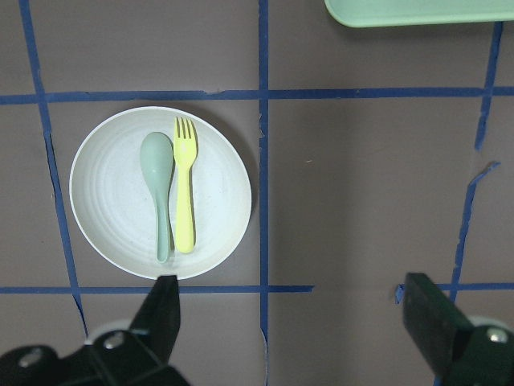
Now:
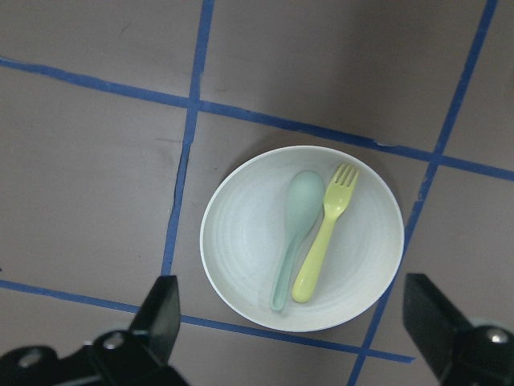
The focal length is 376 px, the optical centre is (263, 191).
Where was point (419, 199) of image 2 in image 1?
[262, 135]
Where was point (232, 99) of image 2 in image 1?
[70, 85]
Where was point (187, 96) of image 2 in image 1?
[34, 92]
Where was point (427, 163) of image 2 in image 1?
[257, 100]
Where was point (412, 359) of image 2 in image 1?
[311, 287]
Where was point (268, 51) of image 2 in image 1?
[85, 37]
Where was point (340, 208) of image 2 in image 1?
[190, 159]
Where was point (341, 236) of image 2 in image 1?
[205, 185]
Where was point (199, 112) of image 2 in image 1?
[48, 104]
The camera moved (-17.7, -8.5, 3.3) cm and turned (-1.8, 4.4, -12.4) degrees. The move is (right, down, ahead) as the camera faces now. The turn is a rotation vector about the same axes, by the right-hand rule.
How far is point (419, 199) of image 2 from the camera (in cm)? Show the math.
Same point in image 1: (262, 135)
Lens distortion: small
With the camera's turn undone = (262, 135) rotated by (1.8, -4.4, 12.4) degrees = (247, 121)
Disparity in x = 247 - 419 = -172 px
Pixels from centre = 247 - 263 = -16 px
Depth = (focal length × move right - pixels from centre × move ahead) / disparity = (376 × (-17.7) - (-16) × 3.3) / (-172) = (-6655.2 - (-52.8)) / (-172) = -6602.4 / (-172) = 38.4 cm
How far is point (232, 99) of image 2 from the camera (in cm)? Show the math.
Same point in image 1: (70, 85)
Lens distortion: small
With the camera's turn undone = (70, 85) rotated by (1.8, -4.4, 12.4) degrees = (60, 23)
Disparity in x = 60 - 232 = -172 px
Pixels from centre = 60 - 263 = -203 px
Depth = (focal length × move right - pixels from centre × move ahead) / disparity = (376 × (-17.7) - (-203) × 3.3) / (-172) = (-6655.2 - (-669.9)) / (-172) = -5985.3 / (-172) = 34.8 cm
